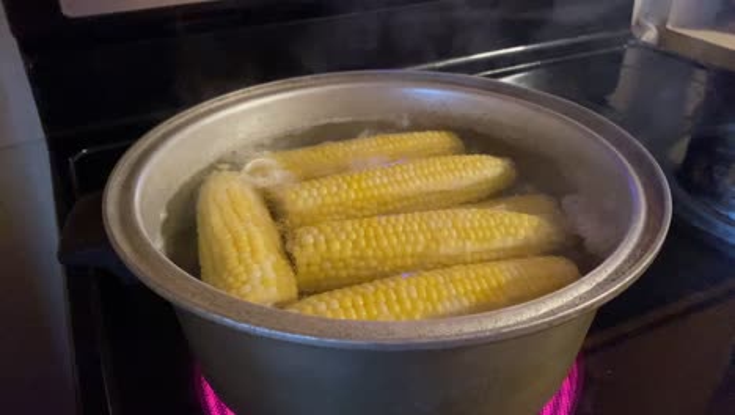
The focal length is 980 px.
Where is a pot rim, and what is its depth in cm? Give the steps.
Position in the image: (415, 330)
Edge pixels: (109, 236), (665, 231)
Size in the image = √((665 − 109)² + (236 − 231)²) = 556 px
Actual size ≈ 29.9 cm
Depth = focal length × actual size ÷ size in the image = 980 × 29.9 ÷ 556 = 52.7 cm
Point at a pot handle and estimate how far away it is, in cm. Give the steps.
Position in the image: (90, 239)
Edge pixels: (74, 203), (124, 280)
Size in the image = √((124 − 74)² + (280 − 203)²) = 92 px
Actual size ≈ 5.8 cm
Depth = focal length × actual size ÷ size in the image = 980 × 5.8 ÷ 92 = 61.8 cm
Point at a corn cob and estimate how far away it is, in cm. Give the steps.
Position in the image: (443, 291)
Edge pixels: (292, 310), (578, 272)
Size in the image = √((578 − 292)² + (310 − 272)²) = 289 px
Actual size ≈ 17.7 cm
Depth = focal length × actual size ÷ size in the image = 980 × 17.7 ÷ 289 = 60.0 cm
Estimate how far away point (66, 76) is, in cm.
76.4
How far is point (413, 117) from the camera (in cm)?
78.5
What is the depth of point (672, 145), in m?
0.90
